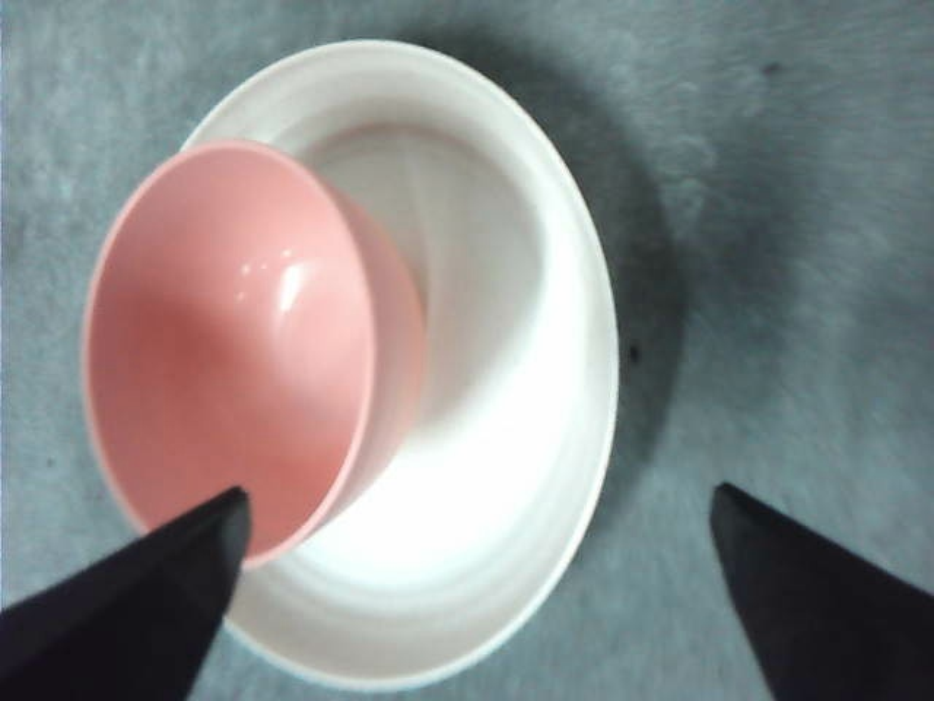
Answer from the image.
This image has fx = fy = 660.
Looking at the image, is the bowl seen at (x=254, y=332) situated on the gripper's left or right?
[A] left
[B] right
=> [A]
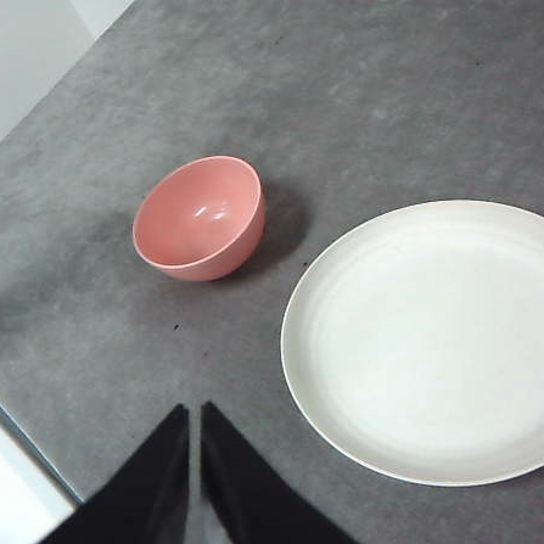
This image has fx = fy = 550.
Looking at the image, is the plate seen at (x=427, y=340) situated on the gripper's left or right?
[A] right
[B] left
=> [A]
